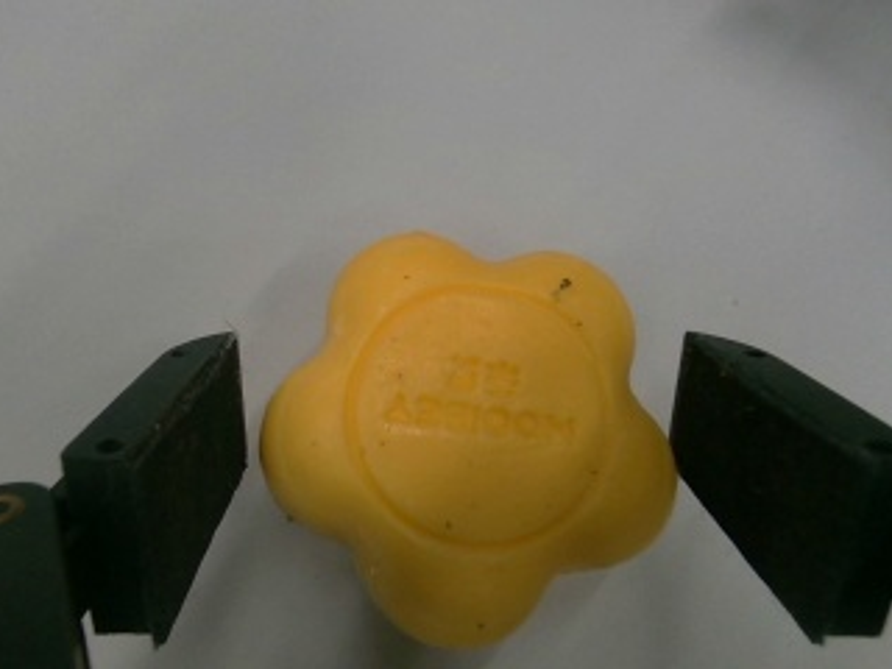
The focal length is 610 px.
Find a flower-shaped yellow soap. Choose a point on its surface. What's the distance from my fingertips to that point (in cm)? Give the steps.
Where the fingertips would meet: at (444, 375), depth ≈ 11.4 cm
Flower-shaped yellow soap: at (464, 444), depth ≈ 8.6 cm
Forward = object depth - fingertip depth = 8.6 - 11.4 = -2.8 cm
Right of the fingertips ≈ 0.0 cm
Down from the fingertips ≈ 0.8 cm
Distance = sqrt(forward^2 + right^2 + down^2) = sqrt((-2.8)^2 + 0.0^2 + 0.8^2) = 2.9 cm
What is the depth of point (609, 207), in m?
0.137
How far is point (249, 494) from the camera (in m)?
0.117
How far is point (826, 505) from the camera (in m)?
0.066
